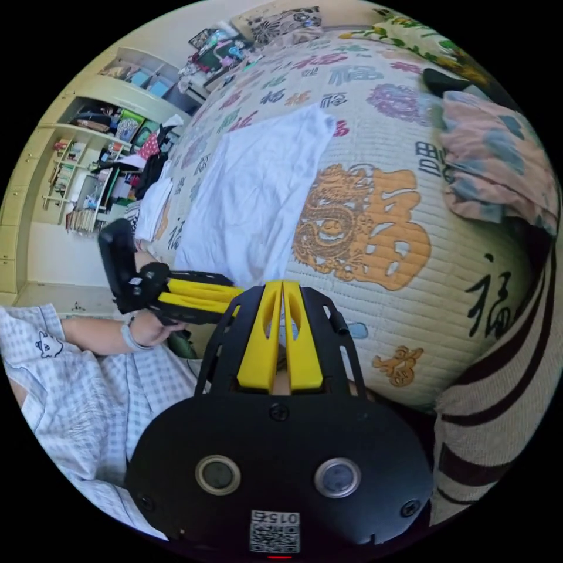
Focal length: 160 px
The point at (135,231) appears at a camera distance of fifty-two centimetres.
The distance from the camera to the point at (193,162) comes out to forty-three centimetres.
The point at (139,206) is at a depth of fifty-five centimetres.
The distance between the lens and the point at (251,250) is twenty-four centimetres.
